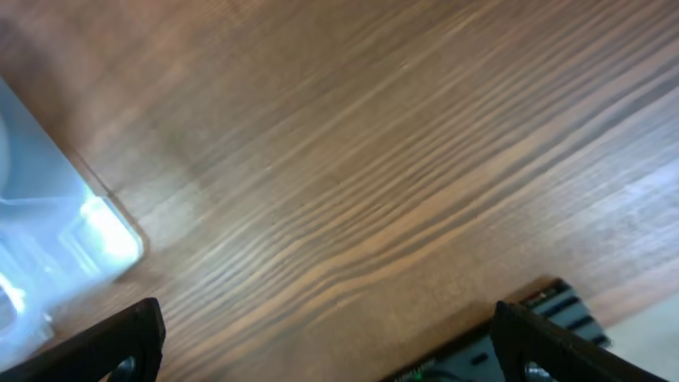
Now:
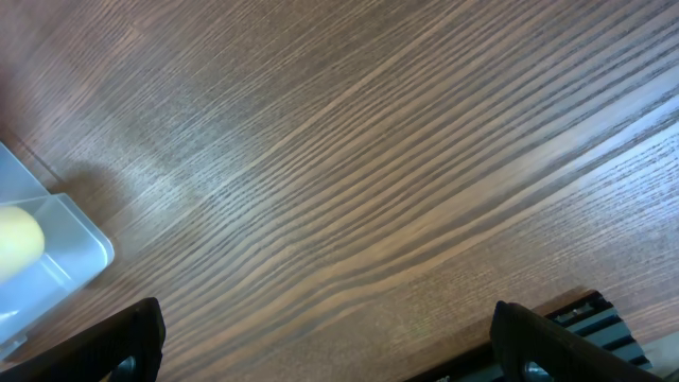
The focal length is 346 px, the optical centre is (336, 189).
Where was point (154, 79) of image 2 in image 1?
[191, 102]
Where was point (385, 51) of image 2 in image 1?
[375, 79]
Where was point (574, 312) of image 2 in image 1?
[541, 296]
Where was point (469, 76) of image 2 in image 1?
[441, 98]
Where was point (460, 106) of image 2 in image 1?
[435, 121]
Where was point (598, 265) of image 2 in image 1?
[559, 255]
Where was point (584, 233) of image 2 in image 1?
[543, 227]
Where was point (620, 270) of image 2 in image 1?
[577, 258]
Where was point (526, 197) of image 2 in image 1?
[493, 196]
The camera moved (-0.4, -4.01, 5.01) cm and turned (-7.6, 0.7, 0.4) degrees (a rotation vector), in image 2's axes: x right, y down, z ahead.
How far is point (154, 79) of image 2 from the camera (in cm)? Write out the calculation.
Same point in image 1: (191, 102)
Lens distortion: small
Corrected for the turn = (191, 102) rotated by (7.6, -0.7, -0.4) degrees = (179, 52)
Disparity in y = 52 − 79 = -27 px
Pixels from centre = 52 − 189 = -137 px
Depth = (focal length × move down − pixels from centre × move ahead) ÷ disparity = (346 × (-4.01) − (-137) × 5.01) ÷ (-27) = (-1387.46 − (-686.37)) ÷ (-27) = -701.09 ÷ (-27) = 26.0 cm
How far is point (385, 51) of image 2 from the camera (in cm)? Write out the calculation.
Same point in image 1: (375, 79)
Lens distortion: small
Corrected for the turn = (375, 79) rotated by (7.6, -0.7, -0.4) degrees = (372, 26)
Disparity in y = 26 − 51 = -25 px
Pixels from centre = 26 − 189 = -163 px
Depth = (focal length × move down − pixels from centre × move ahead) ÷ disparity = (346 × (-4.01) − (-163) × 5.01) ÷ (-25) = (-1387.46 − (-816.63)) ÷ (-25) = -570.83 ÷ (-25) = 22.8 cm
